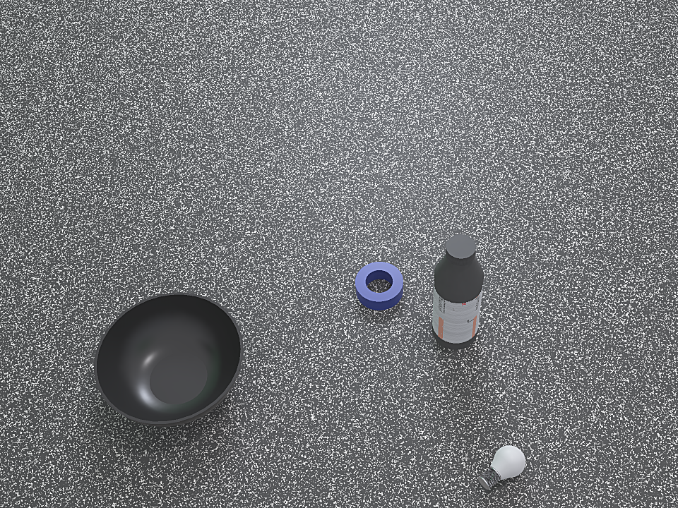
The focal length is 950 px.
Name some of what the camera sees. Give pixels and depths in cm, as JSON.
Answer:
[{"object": "bottle", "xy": [457, 294], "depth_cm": 97.5}]

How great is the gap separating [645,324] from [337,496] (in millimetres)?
400

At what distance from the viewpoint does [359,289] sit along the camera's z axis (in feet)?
3.611

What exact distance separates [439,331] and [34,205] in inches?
21.95

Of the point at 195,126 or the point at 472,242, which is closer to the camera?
the point at 472,242

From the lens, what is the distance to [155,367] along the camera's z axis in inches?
42.32

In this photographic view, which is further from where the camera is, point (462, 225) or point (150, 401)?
point (462, 225)

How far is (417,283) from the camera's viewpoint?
1123 mm

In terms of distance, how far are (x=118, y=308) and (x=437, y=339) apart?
380mm

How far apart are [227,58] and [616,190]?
0.577m

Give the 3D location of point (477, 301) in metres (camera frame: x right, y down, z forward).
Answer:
(0.147, 0.050, 1.002)

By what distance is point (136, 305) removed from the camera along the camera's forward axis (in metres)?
1.063

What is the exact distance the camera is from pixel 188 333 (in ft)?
3.568

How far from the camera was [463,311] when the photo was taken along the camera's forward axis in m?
1.002

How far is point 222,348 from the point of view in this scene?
1068 mm

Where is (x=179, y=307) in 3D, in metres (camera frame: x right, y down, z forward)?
(-0.181, 0.062, 1.079)

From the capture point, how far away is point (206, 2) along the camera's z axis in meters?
1.444

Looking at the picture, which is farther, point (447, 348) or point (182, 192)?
point (182, 192)
